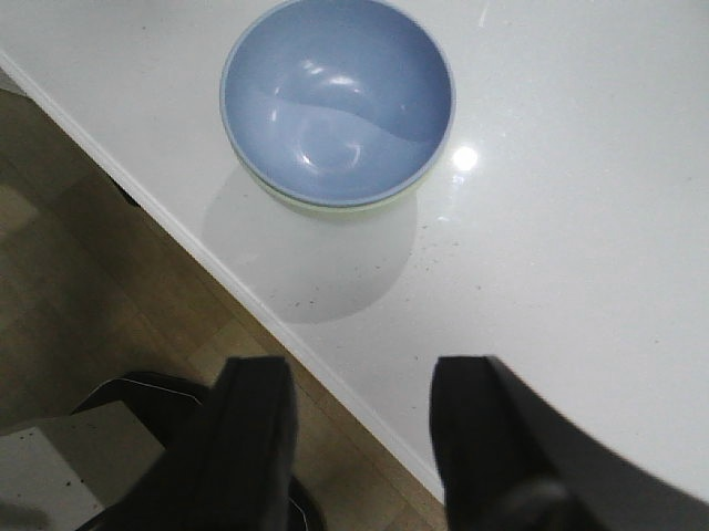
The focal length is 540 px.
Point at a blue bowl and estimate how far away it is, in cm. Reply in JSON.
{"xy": [338, 85], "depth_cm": 37.1}
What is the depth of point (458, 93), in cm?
40.7
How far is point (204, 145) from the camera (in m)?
0.389
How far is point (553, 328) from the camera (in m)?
0.342
